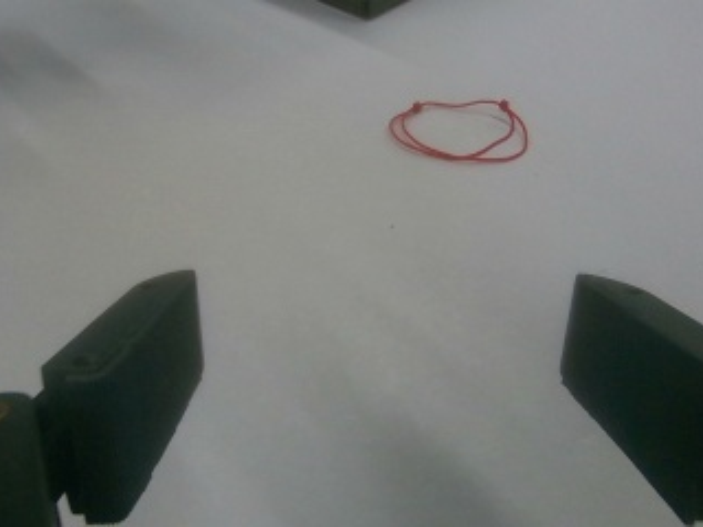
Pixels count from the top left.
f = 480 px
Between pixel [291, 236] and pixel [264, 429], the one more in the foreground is pixel [264, 429].
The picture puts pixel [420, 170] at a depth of 22.6 cm.
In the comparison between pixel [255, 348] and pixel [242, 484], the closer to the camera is pixel [242, 484].
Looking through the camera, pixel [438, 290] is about 18.4 cm away.
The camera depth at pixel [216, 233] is 20.3 cm.
